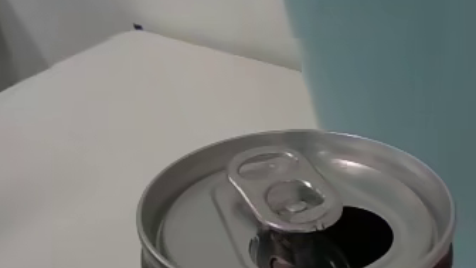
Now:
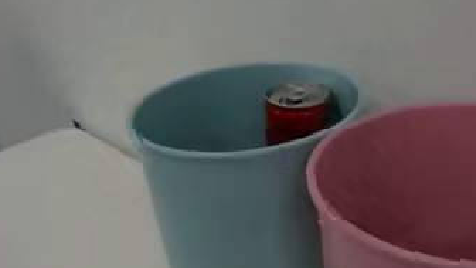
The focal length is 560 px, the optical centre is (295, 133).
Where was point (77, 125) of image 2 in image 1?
[138, 27]
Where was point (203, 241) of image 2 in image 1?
[398, 47]
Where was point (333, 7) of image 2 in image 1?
out of view
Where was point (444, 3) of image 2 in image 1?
out of view
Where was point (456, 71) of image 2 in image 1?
out of view
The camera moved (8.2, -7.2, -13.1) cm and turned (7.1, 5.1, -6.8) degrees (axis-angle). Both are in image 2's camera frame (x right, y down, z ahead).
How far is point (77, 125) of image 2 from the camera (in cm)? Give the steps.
Match in image 1: (138, 27)
Lens distortion: small
Without the rotation = (138, 27) rotated by (-7.1, -5.1, 6.8) degrees = (96, 75)
Shift in y = 75 - 125 = -50 px
Pixels from centre = 75 - 133 = -58 px
Depth = (focal length * move down - pixels from centre * move ahead) / shift = (560 * (-7.2) - (-58) * (-13.1)) / (-50) = (-4032 - 759.8) / (-50) = -4791.8 / (-50) = 95.8 cm
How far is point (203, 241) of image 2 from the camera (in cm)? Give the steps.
Match in image 1: (398, 47)
Lens distortion: small
Without the rotation = (398, 47) rotated by (-7.1, -5.1, 6.8) degrees = (352, 127)
Shift in x = 352 - 203 = 149 px
Pixels from centre = 352 - 295 = 57 px
Depth = (focal length * move right - pixels from centre * move ahead) / shift = (560 * 8.2 - 57 * (-13.1)) / 149 = (4592 - (-746.7)) / 149 = 5338.7 / 149 = 35.8 cm
